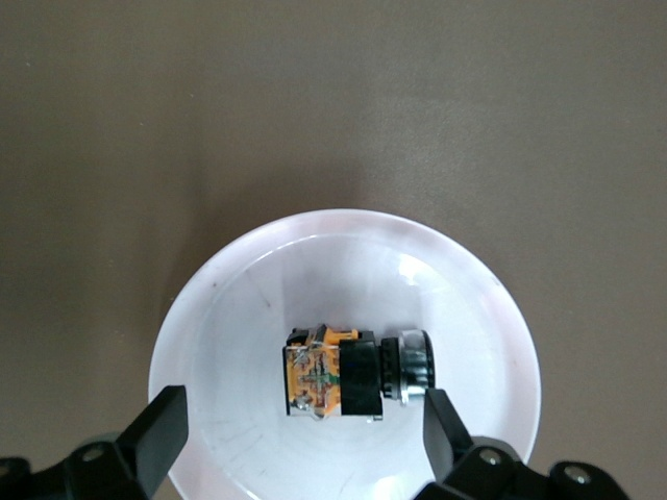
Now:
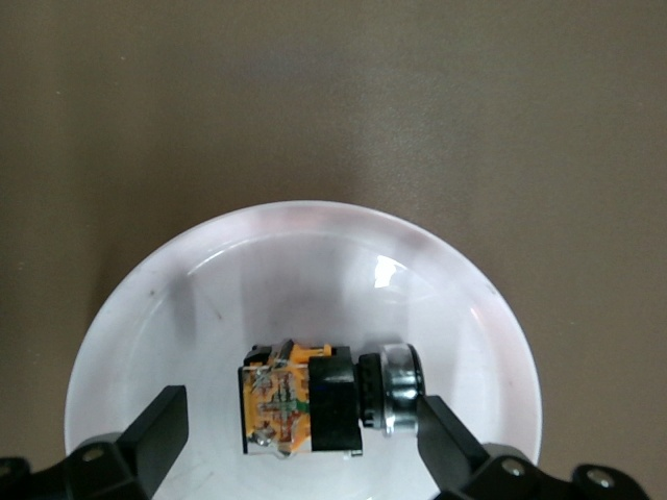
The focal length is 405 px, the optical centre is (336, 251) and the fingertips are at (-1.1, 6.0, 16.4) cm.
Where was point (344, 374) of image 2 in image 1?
[368, 354]
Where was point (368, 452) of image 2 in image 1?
[387, 417]
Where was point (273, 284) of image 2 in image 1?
[311, 278]
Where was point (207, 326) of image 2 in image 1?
[259, 312]
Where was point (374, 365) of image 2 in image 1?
[393, 347]
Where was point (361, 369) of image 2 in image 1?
[382, 350]
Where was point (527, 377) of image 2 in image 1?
[529, 358]
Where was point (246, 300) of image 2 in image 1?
[289, 291]
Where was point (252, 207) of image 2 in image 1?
[294, 216]
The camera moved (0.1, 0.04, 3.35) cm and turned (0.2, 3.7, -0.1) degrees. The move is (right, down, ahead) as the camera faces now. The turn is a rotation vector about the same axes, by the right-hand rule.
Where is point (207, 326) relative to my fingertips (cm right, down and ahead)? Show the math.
Match in image 1: (259, 312)
Lens distortion: small
Without the rotation = (259, 312) rotated by (-0.2, -3.7, 0.1) degrees = (231, 314)
Parallax in x = 231 - 207 = 24 px
Pixels from centre = 231 - 336 = -105 px
Depth = (focal length · move right - pixels from centre · move ahead) / parallax = (405 · 0.1 - (-105) · 3.35) / 24 = (40.5 - (-351.75)) / 24 = 392.25 / 24 = 16.3 cm
Right of the camera = (x - centre x) · depth / focal length = (207 - 336) · 16.3 / 405 = -5.2 cm
Down from the camera = (y - centre y) · depth / focal length = (326 - 251) · 16.3 / 405 = 3.0 cm
From the fingertips = (right, down, depth) - fingertips = (-5.2, 3.0, 16.3) - (-1.1, 6.0, 16.4) = (-4.1, -3.0, -0.1) cm
Is that point where the fingertips would close? no
